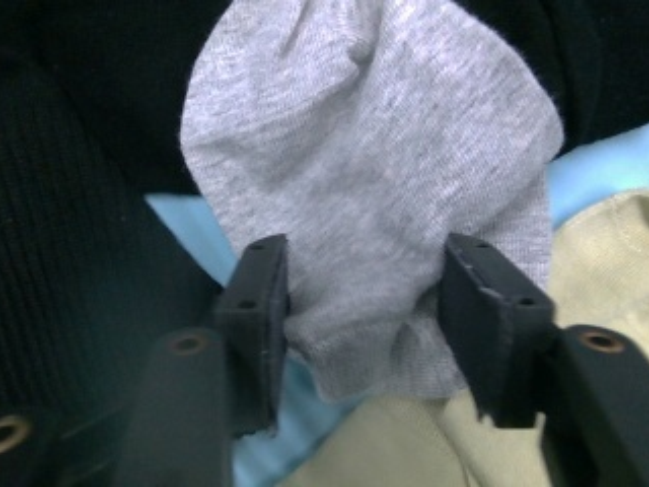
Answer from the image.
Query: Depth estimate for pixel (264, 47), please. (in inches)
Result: approximately 4.2 in
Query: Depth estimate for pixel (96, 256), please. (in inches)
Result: approximately 4.3 in
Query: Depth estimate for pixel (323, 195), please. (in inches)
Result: approximately 3.8 in
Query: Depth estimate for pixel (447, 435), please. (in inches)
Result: approximately 4.6 in
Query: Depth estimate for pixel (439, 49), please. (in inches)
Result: approximately 3.3 in
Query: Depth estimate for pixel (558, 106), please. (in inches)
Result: approximately 4.2 in
